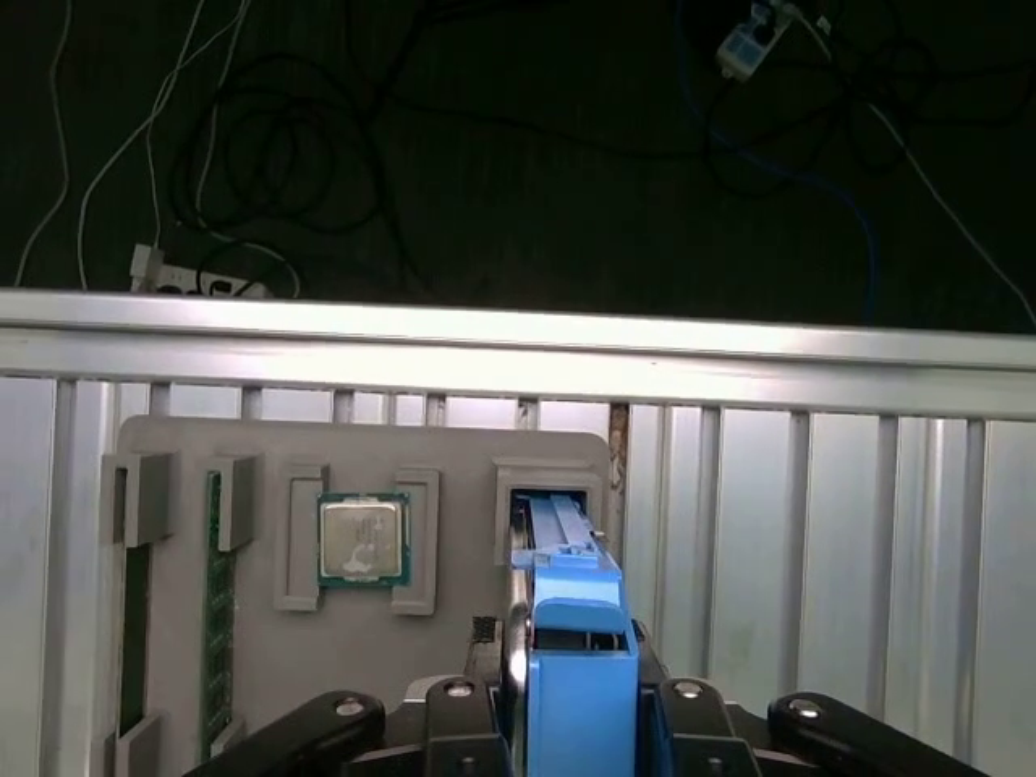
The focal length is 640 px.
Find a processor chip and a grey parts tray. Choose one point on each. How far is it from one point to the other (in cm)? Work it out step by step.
Processor chip: pixel (361, 526), depth ≈ 25.7 cm
Grey parts tray: pixel (308, 640), depth ≈ 26.7 cm
Offset across the image ≈ 5.6 cm
Depth offset = 26.7 − 25.7 = 1.0 cm
Straight-line distance = √(offset across the image² + depth offset²) = √(5.6² + 1.0²) = 5.7 cm
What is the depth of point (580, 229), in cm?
111.6
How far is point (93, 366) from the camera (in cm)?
27.4
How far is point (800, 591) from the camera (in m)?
0.282
